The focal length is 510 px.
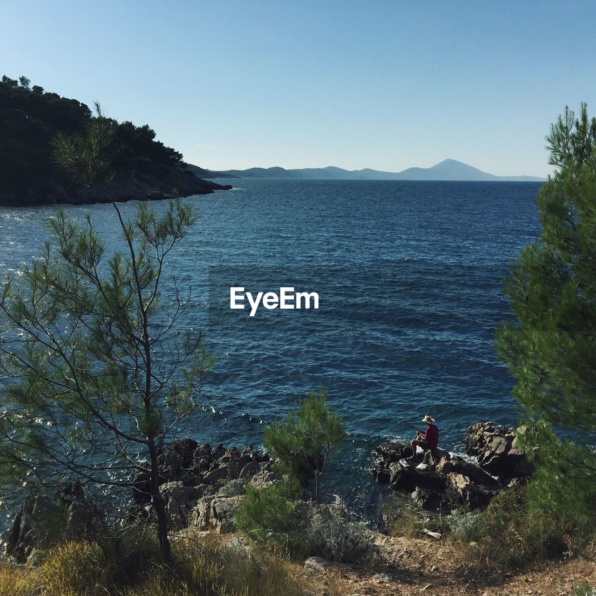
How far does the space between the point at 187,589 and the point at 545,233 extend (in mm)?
7620

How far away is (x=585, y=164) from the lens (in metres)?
8.27

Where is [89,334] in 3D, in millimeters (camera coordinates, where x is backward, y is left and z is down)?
(-7645, 3158, 553)

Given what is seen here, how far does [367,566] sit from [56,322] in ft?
22.7

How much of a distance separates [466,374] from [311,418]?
14.8 metres

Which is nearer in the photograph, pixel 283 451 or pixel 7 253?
pixel 283 451

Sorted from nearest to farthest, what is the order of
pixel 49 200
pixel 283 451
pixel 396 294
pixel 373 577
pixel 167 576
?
pixel 167 576 < pixel 373 577 < pixel 283 451 < pixel 396 294 < pixel 49 200

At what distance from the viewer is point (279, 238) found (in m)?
64.1

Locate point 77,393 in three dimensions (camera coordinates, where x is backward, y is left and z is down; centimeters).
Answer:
(-722, 315, 136)

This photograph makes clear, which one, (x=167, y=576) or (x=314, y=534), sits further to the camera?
(x=314, y=534)

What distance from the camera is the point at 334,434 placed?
1091cm

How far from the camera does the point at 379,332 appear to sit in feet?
96.0

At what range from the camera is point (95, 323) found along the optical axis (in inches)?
285

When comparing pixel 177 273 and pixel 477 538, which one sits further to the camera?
pixel 177 273

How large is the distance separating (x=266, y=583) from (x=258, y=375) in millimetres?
16456

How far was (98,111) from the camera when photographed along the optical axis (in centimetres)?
725

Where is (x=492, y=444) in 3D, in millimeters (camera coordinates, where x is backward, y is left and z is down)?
(-16969, -6525, 4931)

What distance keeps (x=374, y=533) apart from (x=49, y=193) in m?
82.4

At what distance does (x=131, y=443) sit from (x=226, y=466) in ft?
10.2

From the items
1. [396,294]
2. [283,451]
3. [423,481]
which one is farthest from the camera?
[396,294]

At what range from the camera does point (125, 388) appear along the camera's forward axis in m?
7.33

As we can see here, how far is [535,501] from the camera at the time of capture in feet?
29.1

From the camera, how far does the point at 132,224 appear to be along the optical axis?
7984 mm
